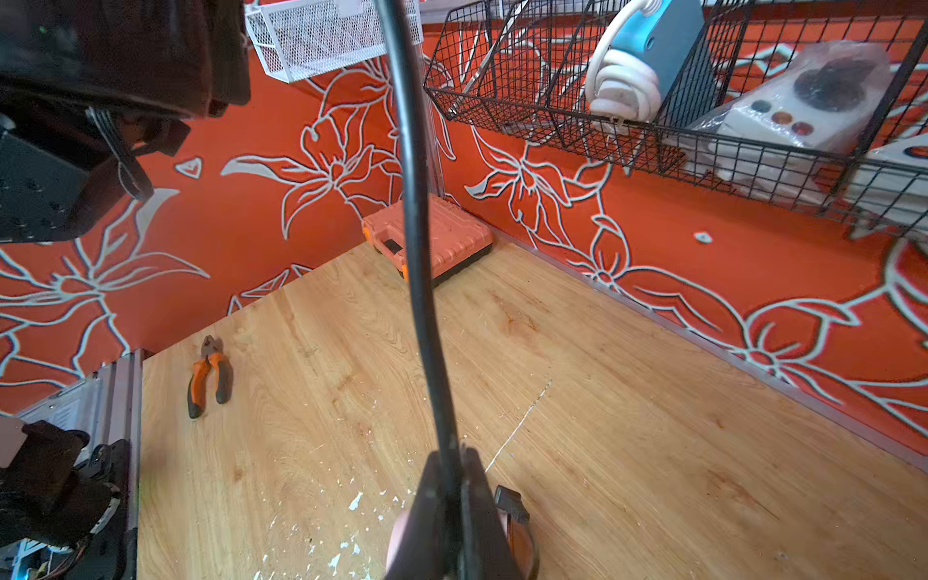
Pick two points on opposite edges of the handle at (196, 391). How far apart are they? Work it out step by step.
Physical size ≈ 9.8 cm
Edge pixels: (193, 418), (201, 359)
Size in pixels = sqrt((201 - 193)^2 + (418 - 359)^2) = 60 px
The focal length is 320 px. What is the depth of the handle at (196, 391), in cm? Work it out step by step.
Distance from the camera = focal length * physical size / size in pixels = 320 * 9.8 / 60 = 52.3 cm
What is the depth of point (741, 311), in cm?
43.3
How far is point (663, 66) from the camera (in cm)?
24.0
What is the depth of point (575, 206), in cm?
57.3
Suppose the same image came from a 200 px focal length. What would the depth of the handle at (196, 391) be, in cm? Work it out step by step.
Distance from the camera = focal length * physical size / size in pixels = 200 * 9.8 / 60 = 32.7 cm
